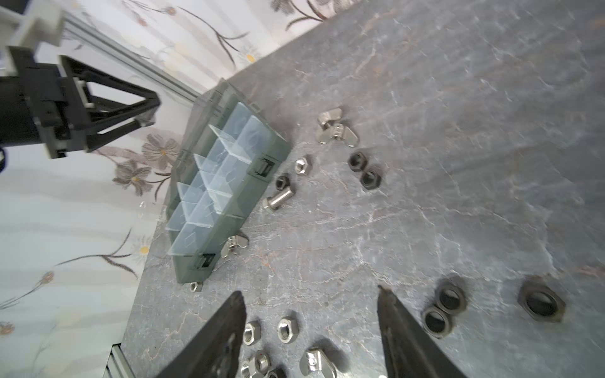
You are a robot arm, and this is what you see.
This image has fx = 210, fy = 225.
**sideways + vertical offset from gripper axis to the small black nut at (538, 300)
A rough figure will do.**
right 0.16 metres, down 0.05 metres

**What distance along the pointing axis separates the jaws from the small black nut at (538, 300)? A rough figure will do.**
0.03 metres

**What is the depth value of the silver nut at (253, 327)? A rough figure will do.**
0.29 metres

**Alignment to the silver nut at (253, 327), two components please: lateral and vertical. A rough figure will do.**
left 0.08 metres, down 0.21 metres

